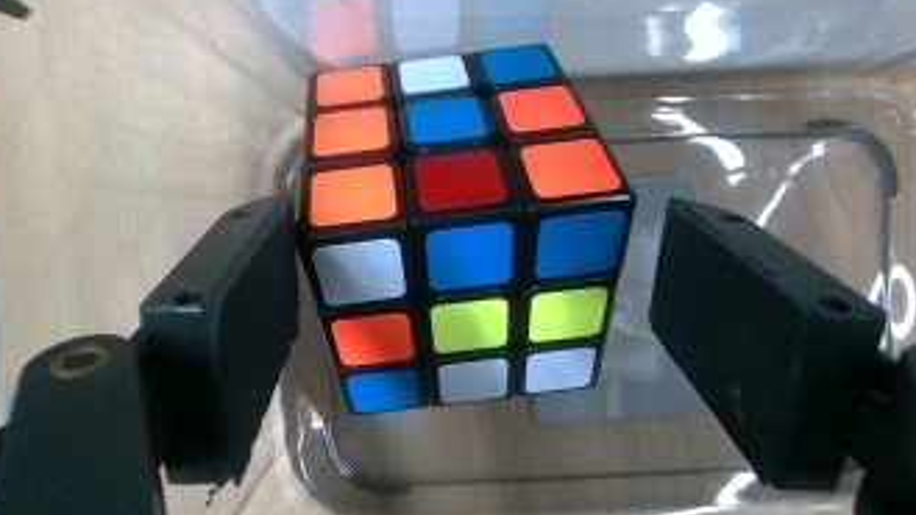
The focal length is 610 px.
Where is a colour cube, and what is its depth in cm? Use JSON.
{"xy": [469, 204], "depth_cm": 8.0}
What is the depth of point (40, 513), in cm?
4.8
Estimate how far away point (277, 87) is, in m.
0.178
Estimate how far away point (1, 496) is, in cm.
4.9
